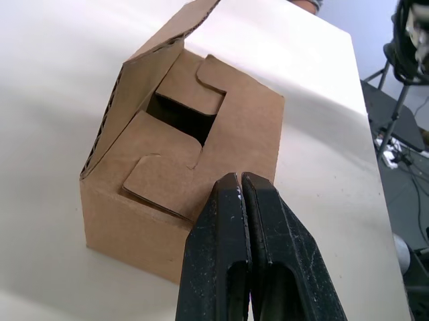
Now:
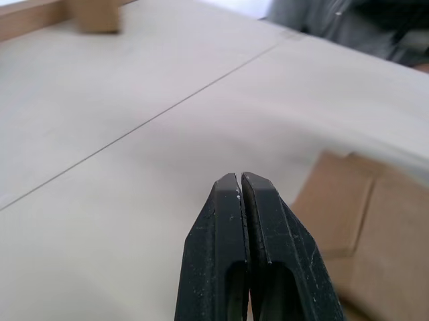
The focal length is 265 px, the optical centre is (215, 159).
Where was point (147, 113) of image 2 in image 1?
out of view
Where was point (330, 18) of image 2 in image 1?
out of view
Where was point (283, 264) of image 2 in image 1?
on the gripper
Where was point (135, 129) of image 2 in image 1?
out of view
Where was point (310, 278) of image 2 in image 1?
on the gripper
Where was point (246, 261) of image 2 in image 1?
on the gripper
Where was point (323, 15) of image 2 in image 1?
out of view
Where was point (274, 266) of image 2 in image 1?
on the gripper
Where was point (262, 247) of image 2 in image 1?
on the gripper
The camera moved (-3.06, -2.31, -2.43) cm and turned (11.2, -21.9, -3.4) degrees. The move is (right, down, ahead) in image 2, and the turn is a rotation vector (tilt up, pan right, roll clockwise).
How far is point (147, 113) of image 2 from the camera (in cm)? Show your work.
Same point in image 1: out of view, so can't triangulate
Depth ≈ 31.4 cm
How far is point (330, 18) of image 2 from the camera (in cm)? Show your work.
Same point in image 1: out of view, so can't triangulate
Depth ≈ 87.3 cm
